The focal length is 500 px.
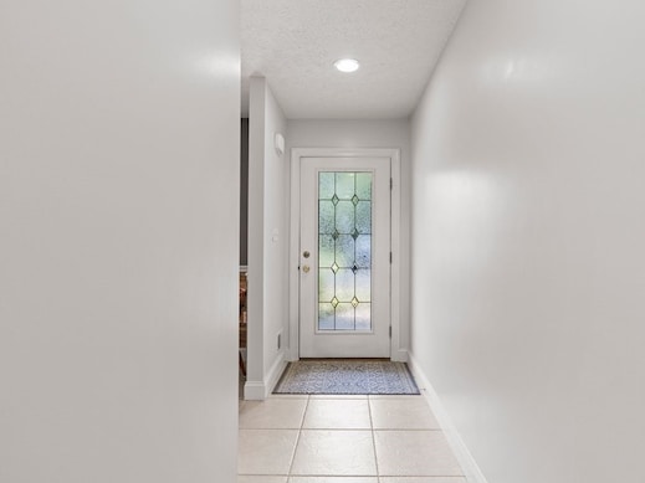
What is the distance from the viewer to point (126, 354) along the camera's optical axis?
87cm

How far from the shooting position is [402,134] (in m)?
4.74

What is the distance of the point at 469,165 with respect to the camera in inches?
94.7

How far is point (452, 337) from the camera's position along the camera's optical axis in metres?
2.76

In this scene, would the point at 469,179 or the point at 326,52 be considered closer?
the point at 469,179

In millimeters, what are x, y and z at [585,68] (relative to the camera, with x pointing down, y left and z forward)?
(-431, -657, 1203)

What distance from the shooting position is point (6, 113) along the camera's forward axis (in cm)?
59

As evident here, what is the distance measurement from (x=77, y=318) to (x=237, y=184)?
0.97m

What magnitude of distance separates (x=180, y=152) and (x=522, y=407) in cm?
136

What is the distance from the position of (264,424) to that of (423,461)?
1034 mm

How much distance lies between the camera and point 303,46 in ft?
10.2

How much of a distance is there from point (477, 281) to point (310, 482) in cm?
120

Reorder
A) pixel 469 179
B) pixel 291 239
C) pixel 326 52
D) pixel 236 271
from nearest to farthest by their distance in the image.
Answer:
pixel 236 271 < pixel 469 179 < pixel 326 52 < pixel 291 239

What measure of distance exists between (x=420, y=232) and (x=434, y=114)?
1.03 m

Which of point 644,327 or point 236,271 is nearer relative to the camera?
point 644,327

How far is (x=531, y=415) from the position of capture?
156 centimetres

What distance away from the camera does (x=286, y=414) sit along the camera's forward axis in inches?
126

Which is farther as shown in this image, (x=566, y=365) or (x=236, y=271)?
(x=236, y=271)

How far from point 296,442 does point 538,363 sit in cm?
164

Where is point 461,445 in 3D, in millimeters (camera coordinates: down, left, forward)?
(1021, -698, 2443)

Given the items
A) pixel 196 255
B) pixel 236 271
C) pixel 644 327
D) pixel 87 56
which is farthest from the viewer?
pixel 236 271

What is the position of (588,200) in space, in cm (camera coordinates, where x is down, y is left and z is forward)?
(-10, -66, 119)

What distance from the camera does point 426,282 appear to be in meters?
3.68
